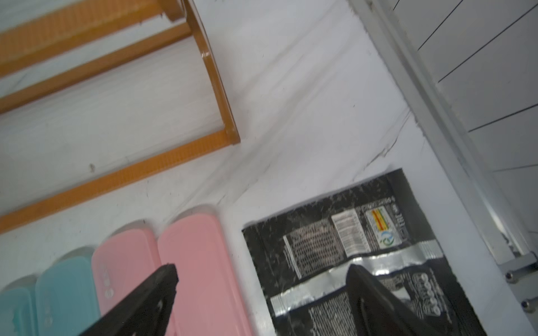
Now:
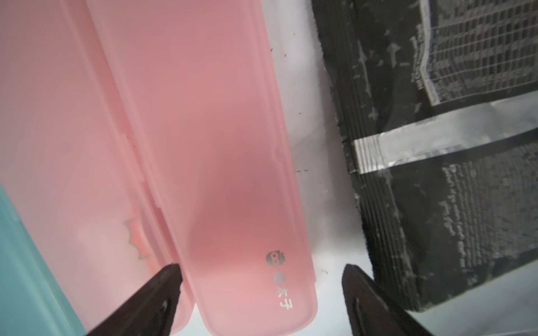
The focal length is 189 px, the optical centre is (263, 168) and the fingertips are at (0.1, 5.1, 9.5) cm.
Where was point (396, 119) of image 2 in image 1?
[286, 286]
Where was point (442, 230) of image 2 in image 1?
out of view
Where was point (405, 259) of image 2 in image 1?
out of view
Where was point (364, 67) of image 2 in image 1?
[269, 263]
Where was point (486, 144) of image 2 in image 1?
[325, 295]
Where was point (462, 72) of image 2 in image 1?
[310, 260]
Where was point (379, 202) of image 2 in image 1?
[286, 331]
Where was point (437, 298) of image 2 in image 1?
out of view
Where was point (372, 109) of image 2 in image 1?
[276, 282]
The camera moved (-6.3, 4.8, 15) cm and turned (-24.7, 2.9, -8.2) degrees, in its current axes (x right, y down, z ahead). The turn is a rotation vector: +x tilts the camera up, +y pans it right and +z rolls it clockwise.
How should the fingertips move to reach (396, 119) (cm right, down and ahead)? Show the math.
In image 1: (286, 286)
Lens distortion: small
With the camera's turn undone = (286, 286) rotated by (24.7, -2.9, 8.2) degrees = (264, 193)
Disparity in x = 264 − 396 = -132 px
Pixels from centre = 264 − 263 = 1 px
Depth = (focal length × move right − pixels from centre × move ahead) ÷ disparity = (189 × (-6.3) − 1 × 15) ÷ (-132) = (-1190.7 − 15) ÷ (-132) = -1205.7 ÷ (-132) = 9.1 cm
Right of the camera ≈ 6.4 cm
Down from the camera ≈ -2.2 cm
From the fingertips = (right, down, depth) − fingertips = (6.4, -2.2, 9.1) − (0.1, 5.1, 9.5) = (6.3, -7.3, -0.4) cm
Between the fingers? no
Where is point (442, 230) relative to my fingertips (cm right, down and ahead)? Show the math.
In image 1: out of view, so can't triangulate
Depth ≈ 9.3 cm
Right of the camera ≈ 8.9 cm
Down from the camera ≈ 2.9 cm
From the fingertips = (right, down, depth) − fingertips = (8.9, 2.9, 9.3) − (0.1, 5.1, 9.5) = (8.8, -2.2, -0.2) cm
Between the fingers? no
